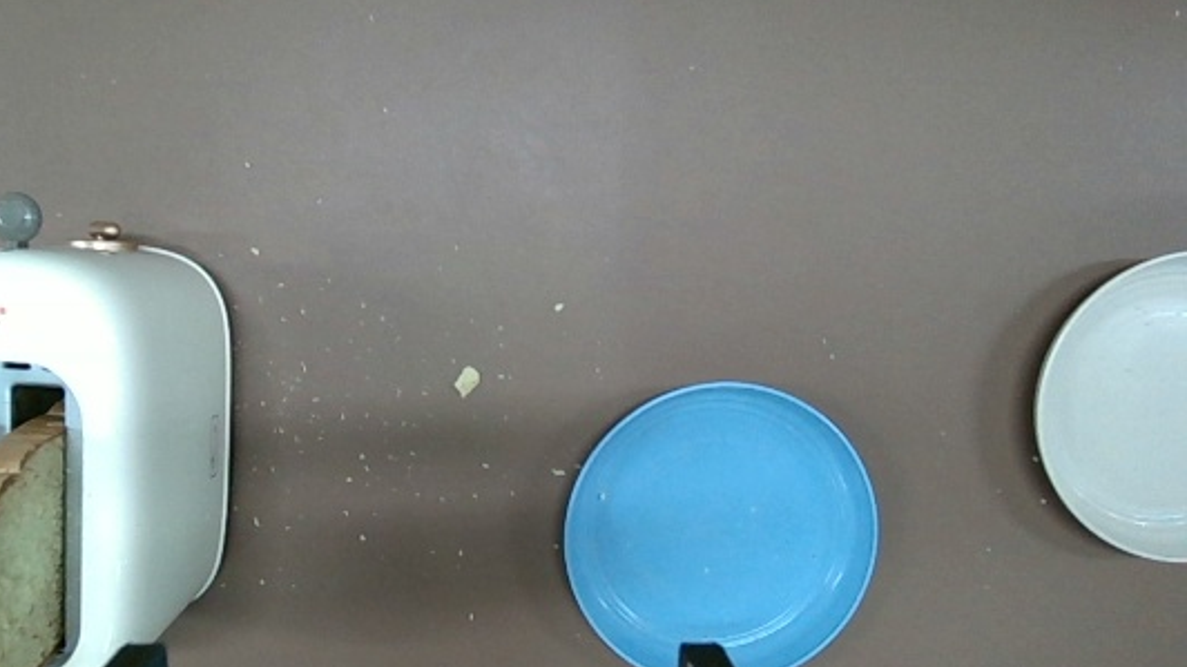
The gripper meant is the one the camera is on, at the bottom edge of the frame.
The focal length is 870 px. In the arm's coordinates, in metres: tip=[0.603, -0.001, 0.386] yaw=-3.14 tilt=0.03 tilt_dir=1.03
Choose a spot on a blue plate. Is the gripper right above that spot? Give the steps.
Blue plate: pixel (719, 529)
Where the gripper would land: (473, 365)
Offset right in the image ~ 0.157 m
Offset up in the image ~ -0.109 m
Image right, in the arm's axes = (cos(yaw), sin(yaw)) = (cos(-3.14), sin(-3.14)) = (-1.000, -0.002)
Image up, in the arm's axes = (-sin(yaw), cos(yaw)) = (0.002, -1.000)
Move = offset right * image right + offset up * image up = 0.157 * (-1.000, -0.002) + (-0.109) * (0.002, -1.000) = (-0.157, 0.109) m
Target = tip + move = (0.603, -0.001) + (-0.157, 0.109) = (0.446, 0.108) m
Distance to move = sqrt((-0.157)**2 + 0.109**2) = 0.191 m
Lined up (within 0.02 m)? 0.191 >= 0.02, so no
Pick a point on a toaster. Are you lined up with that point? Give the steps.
Toaster: pixel (150, 395)
Where the gripper would land: (473, 365)
Offset right in the image ~ -0.154 m
Offset up in the image ~ 0.007 m (measured parallel to the ground, though from here the point appears below the landing spot)
Image right, in the arm's axes = (cos(yaw), sin(yaw)) = (cos(-3.14), sin(-3.14)) = (-1.000, -0.002)
Image up, in the arm's axes = (-sin(yaw), cos(yaw)) = (0.002, -1.000)
Move = offset right * image right + offset up * image up = -0.154 * (-1.000, -0.002) + 0.007 * (0.002, -1.000) = (0.154, -0.007) m
Target = tip + move = (0.603, -0.001) + (0.154, -0.007) = (0.757, -0.008) m
Distance to move = sqrt(0.154**2 + (-0.007)**2) = 0.154 m
Lined up (within 0.02 m)? 0.154 >= 0.02, so no
